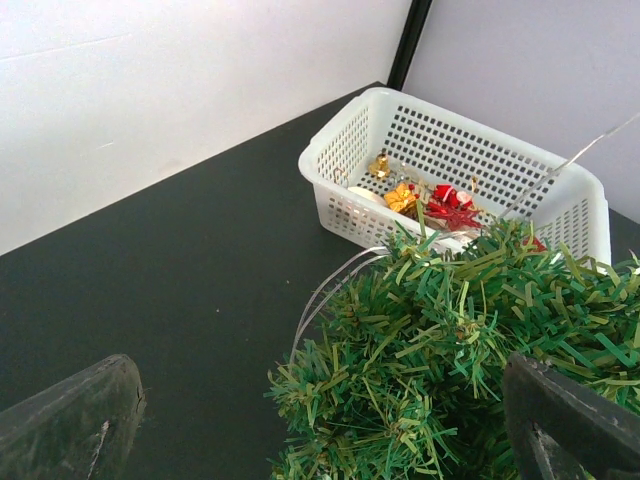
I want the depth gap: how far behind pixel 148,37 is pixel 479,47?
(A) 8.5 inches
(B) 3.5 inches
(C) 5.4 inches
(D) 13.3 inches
(D) 13.3 inches
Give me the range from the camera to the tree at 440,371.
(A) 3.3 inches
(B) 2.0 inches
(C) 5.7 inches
(C) 5.7 inches
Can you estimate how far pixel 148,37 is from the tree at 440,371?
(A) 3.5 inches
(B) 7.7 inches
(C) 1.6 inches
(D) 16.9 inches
(D) 16.9 inches
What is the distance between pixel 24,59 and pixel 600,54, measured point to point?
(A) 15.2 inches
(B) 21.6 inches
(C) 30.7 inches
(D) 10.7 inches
(C) 30.7 inches
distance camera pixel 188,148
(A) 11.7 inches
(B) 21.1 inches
(B) 21.1 inches
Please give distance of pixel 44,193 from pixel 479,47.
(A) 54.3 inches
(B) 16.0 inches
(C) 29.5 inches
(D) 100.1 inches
(C) 29.5 inches
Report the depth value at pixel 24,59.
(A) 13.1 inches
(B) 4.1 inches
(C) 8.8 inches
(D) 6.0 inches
(A) 13.1 inches
